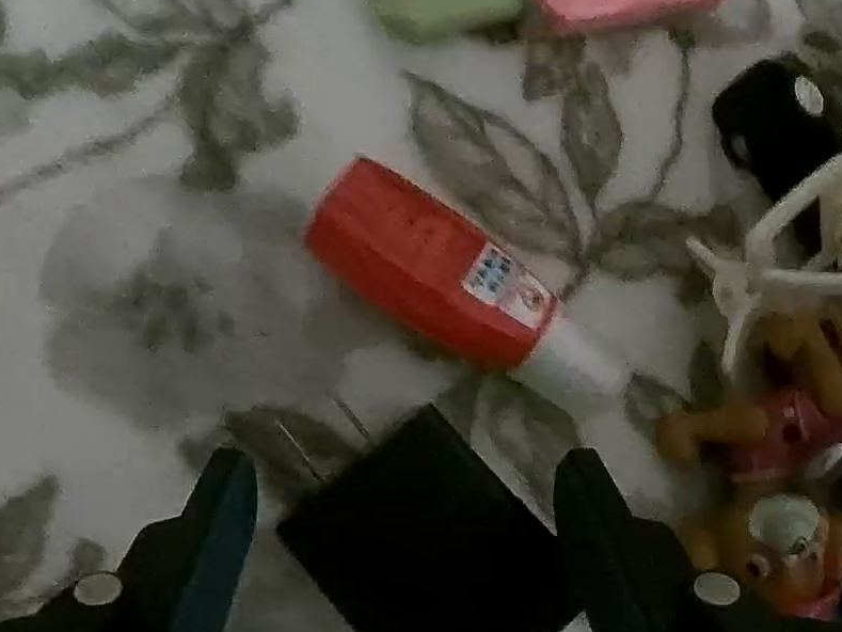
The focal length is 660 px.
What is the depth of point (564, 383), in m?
0.135
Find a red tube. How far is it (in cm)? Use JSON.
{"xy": [447, 273], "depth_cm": 12.7}
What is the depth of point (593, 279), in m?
0.152
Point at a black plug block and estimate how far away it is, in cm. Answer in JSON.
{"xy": [421, 583], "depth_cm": 9.5}
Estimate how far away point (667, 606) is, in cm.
7.5
